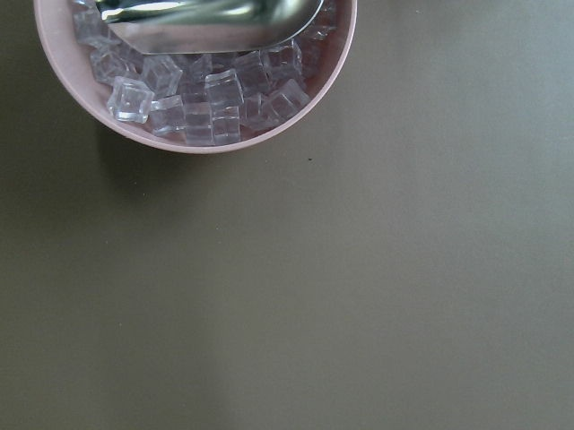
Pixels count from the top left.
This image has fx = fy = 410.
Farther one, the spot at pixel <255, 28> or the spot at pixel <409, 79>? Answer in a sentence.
The spot at pixel <409, 79> lies farther out.
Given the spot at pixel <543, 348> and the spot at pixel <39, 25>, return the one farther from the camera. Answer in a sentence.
The more distant is the spot at pixel <543, 348>.
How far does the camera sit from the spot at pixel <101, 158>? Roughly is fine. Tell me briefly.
Roughly 344 mm.
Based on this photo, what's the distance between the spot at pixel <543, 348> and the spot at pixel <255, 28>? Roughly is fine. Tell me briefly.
Around 353 mm, point to point.
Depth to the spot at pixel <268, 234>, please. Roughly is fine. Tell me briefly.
Around 351 mm.
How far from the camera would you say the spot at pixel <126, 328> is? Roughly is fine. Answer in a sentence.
It's roughly 339 mm from the lens.
